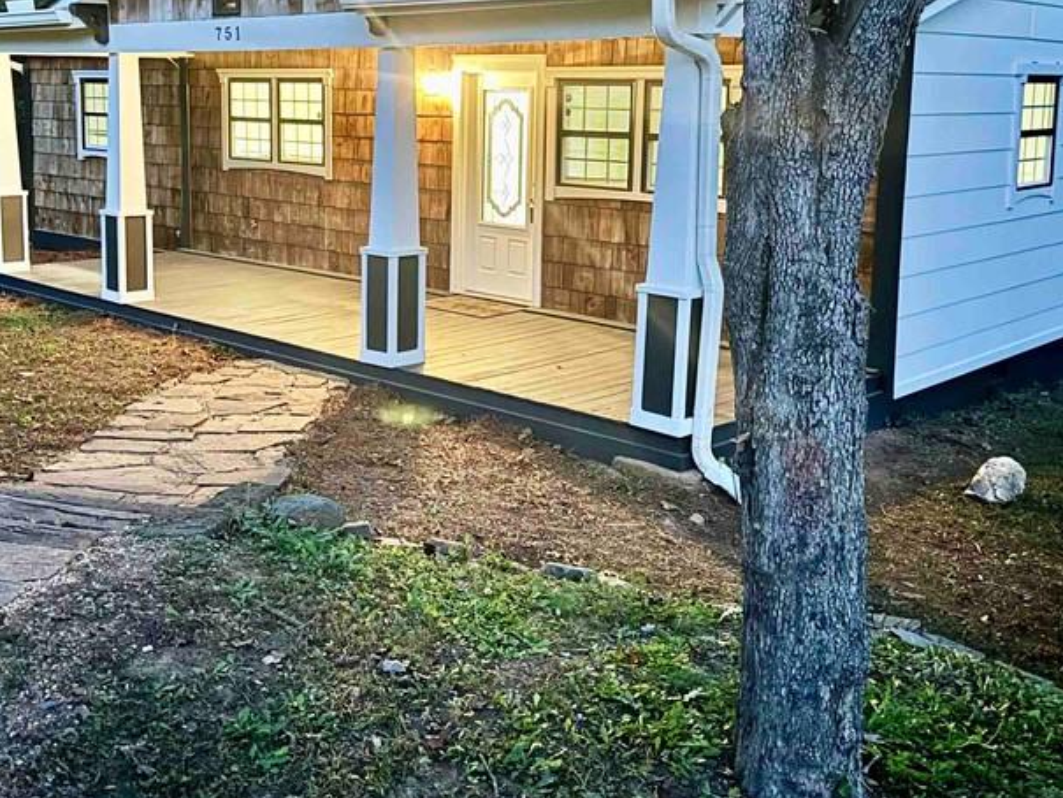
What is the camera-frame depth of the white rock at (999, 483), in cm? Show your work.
Edges: (966, 486), (1026, 486)
Physical span across the view: about 34.8 cm
Apparent span = 1026 - 966 = 60 px
Focal length: about 1190 px
Distance = focal length * physical span / apparent span = 1190 * 34.8 / 60 = 690.2 cm
